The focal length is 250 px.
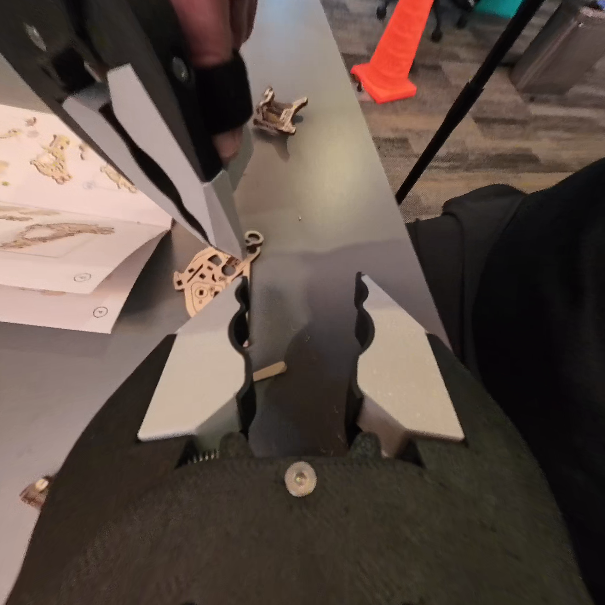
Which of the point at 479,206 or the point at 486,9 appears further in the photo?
the point at 486,9

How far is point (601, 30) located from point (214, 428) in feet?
8.861

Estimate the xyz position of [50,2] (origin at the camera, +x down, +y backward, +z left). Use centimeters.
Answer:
(-8.3, -7.1, 7.0)

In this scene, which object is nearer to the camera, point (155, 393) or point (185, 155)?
point (155, 393)

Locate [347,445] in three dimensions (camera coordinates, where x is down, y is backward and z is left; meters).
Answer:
(0.084, -0.150, -0.027)

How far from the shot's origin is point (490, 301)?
8.20 inches

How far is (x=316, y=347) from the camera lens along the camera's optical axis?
16.8 centimetres

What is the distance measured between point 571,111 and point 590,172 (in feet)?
8.294

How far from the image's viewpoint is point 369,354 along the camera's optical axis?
0.269ft

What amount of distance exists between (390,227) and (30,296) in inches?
9.35

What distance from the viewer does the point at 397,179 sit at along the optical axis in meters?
1.220

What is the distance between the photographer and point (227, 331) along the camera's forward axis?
9.1 cm

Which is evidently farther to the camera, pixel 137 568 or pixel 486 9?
pixel 486 9

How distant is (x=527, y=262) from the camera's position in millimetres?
191

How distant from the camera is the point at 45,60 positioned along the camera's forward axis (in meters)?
0.091

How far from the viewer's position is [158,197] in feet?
0.446

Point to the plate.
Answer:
(203, 281)

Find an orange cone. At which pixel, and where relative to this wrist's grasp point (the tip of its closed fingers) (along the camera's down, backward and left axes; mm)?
(393, 55), offset (-1253, -1154, -466)

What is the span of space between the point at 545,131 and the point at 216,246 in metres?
2.354
